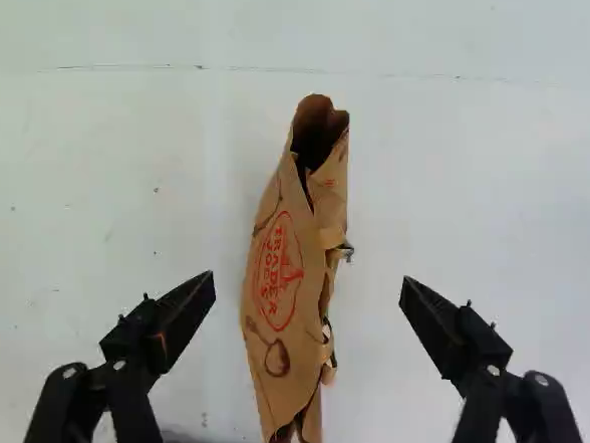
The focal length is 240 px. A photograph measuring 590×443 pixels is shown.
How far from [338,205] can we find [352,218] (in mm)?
324

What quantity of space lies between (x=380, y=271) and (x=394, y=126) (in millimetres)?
354

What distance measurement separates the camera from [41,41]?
551mm

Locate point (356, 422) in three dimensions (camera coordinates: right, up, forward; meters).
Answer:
(0.154, -0.501, 0.569)

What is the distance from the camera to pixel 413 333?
573 millimetres

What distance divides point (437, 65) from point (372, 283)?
558 millimetres

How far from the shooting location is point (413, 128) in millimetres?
573

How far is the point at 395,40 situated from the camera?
0.57 metres

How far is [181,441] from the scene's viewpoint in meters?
0.56

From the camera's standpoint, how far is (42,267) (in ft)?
1.79

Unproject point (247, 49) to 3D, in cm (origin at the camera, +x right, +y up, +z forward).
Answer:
(-10.8, 39.1, 56.2)

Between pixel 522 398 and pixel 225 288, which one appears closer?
pixel 522 398

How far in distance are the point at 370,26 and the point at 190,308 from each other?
2.340 feet

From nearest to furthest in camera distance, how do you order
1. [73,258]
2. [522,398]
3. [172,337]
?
1. [522,398]
2. [172,337]
3. [73,258]

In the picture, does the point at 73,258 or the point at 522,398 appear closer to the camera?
the point at 522,398

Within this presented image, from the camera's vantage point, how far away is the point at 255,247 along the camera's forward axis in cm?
46.5

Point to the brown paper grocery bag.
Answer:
[283,329]

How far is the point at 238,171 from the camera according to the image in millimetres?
558
